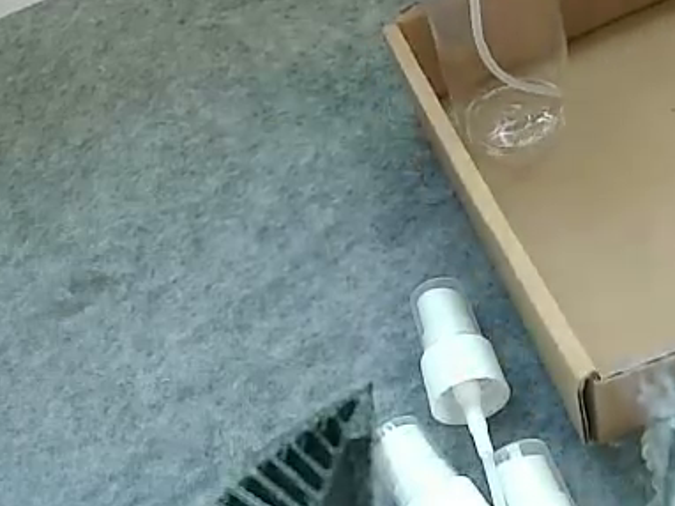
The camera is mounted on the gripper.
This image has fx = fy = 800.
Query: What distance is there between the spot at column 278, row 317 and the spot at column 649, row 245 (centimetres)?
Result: approx. 12.3 cm
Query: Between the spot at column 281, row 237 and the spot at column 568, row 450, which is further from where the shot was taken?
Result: the spot at column 281, row 237
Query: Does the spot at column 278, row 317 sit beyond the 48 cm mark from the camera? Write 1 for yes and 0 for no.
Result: 0
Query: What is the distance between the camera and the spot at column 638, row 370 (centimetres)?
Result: approx. 18.2 cm
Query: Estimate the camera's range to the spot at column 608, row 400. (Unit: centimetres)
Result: approx. 19.1 cm
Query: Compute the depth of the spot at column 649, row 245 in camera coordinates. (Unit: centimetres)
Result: approx. 24.3 cm
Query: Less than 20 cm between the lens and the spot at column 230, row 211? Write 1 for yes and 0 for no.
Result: 0
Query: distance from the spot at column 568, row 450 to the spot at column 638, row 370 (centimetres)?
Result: approx. 4.5 cm
